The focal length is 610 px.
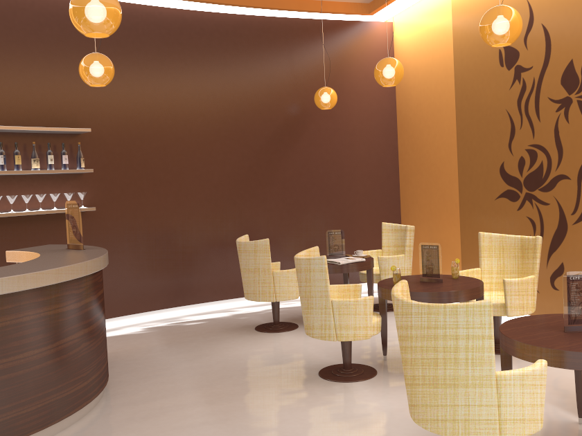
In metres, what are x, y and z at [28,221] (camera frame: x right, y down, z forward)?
(-2.79, 0.04, 6.52)

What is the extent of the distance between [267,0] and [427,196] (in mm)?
3306

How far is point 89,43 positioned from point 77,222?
2745mm

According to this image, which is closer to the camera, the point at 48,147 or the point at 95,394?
the point at 95,394

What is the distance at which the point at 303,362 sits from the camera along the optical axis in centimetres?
539

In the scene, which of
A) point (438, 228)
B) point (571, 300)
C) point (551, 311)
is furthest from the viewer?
point (438, 228)

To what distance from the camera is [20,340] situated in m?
3.79

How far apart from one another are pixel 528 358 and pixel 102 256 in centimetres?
302

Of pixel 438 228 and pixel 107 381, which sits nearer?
pixel 107 381

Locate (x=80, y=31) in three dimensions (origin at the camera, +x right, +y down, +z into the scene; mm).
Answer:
(-1224, -1087, 3555)

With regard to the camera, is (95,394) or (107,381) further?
(107,381)

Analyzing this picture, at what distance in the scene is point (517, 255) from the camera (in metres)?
5.71

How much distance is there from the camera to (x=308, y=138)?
27.5ft

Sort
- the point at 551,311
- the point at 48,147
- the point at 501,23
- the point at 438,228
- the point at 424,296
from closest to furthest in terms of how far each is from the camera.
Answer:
1. the point at 501,23
2. the point at 424,296
3. the point at 551,311
4. the point at 48,147
5. the point at 438,228

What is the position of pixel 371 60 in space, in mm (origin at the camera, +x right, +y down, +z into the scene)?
(1133, -2230, 8645)

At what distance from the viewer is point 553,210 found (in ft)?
19.3

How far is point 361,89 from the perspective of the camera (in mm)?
8615

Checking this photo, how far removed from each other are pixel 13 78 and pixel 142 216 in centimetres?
207

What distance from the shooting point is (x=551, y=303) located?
6.00 meters

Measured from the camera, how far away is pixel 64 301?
4.12 meters

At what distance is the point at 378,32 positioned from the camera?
28.4 ft

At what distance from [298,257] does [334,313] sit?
54 cm

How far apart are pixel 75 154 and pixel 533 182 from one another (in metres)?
4.90
